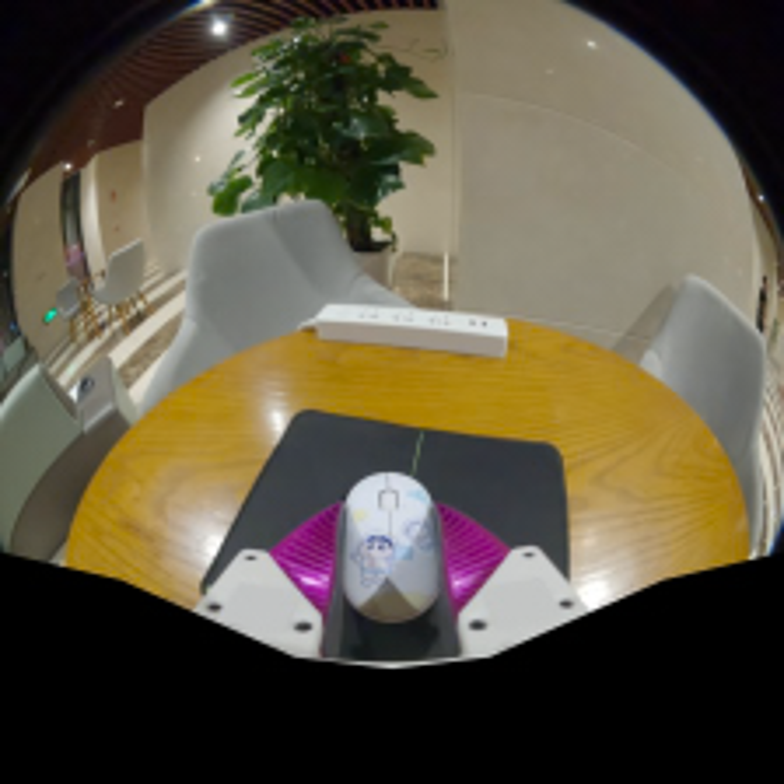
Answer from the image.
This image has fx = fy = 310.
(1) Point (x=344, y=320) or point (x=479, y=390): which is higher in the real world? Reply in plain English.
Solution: Of point (x=344, y=320) and point (x=479, y=390), point (x=344, y=320) is higher.
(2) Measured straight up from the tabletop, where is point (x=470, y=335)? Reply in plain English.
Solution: Relative to the tabletop, the height of point (x=470, y=335) is 24 millimeters.
